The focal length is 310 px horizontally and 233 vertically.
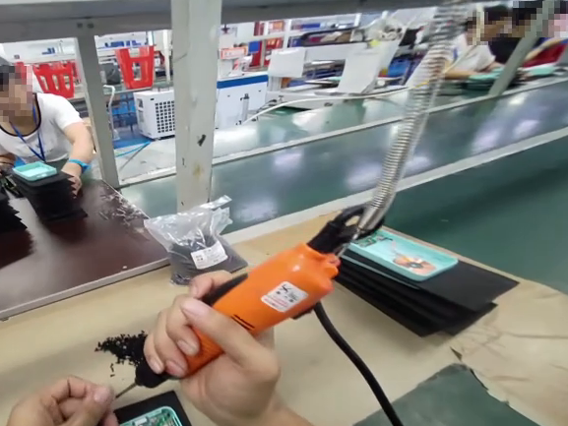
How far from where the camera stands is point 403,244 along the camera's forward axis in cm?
56.8

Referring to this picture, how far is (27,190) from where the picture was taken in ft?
1.755

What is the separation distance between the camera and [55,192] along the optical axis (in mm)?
566

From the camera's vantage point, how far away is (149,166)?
103.5 cm

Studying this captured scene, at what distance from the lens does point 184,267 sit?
0.477 metres

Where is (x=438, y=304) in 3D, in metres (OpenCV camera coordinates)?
(0.159, 0.139, 0.482)

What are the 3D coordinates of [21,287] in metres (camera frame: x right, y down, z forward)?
(-0.462, 0.197, 0.454)

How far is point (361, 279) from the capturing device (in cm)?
53.9

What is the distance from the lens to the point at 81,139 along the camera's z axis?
0.881m

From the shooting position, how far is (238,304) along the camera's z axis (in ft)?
0.749

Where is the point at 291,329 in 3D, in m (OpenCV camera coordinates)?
(0.006, 0.184, 0.419)

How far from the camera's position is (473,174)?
113.4 cm
